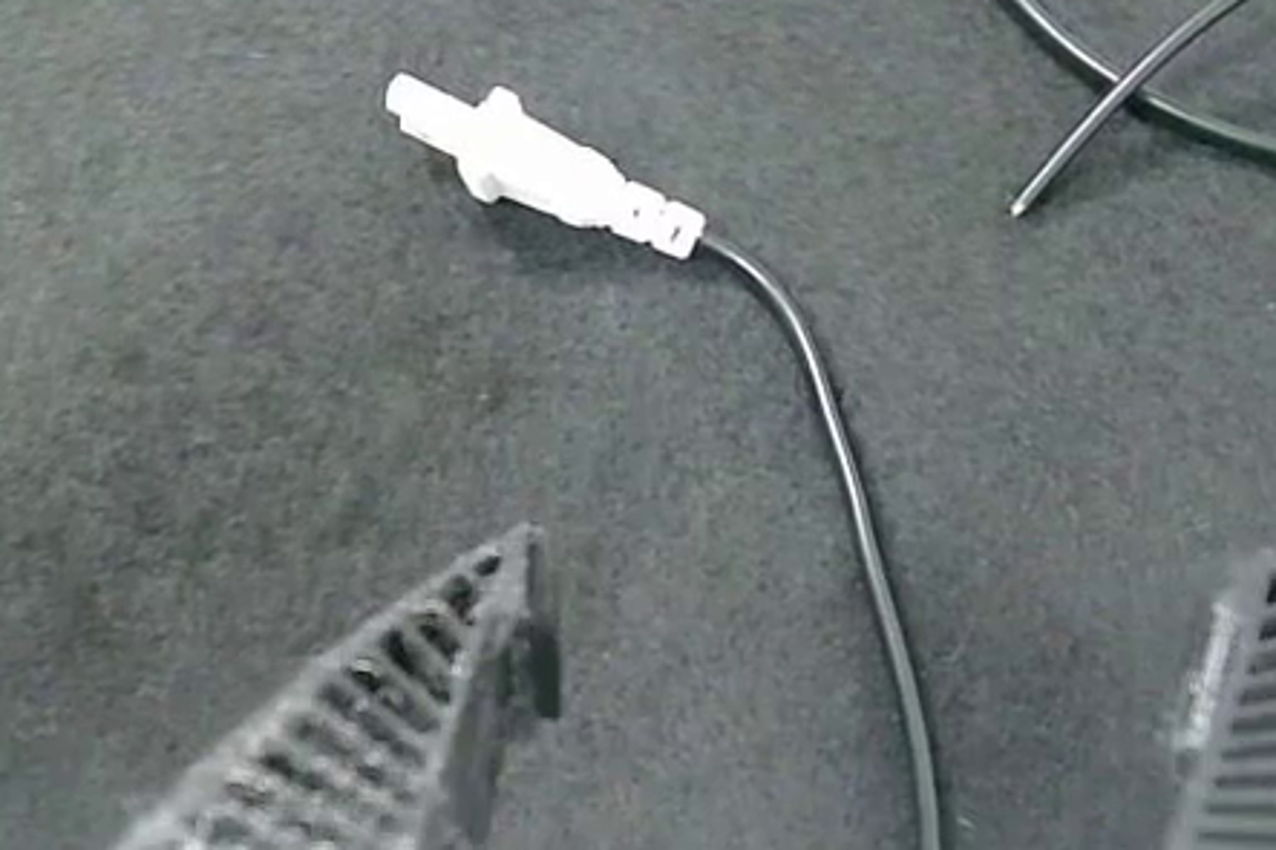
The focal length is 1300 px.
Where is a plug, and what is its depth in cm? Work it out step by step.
Pixel: (511, 157)
Endpoints: (395, 82), (662, 252)
Span in pixels = sqrt((662 - 395)**2 + (252 - 82)**2) = 317 px
Actual span ~ 5.1 cm
Distance from the camera = focal length * actual span / span in pixels = 1300 * 5.1 / 317 = 20.9 cm
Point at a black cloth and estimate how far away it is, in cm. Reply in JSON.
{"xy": [151, 367], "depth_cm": 21.3}
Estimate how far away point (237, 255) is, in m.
0.221
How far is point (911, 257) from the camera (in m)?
0.215
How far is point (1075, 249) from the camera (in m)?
0.214
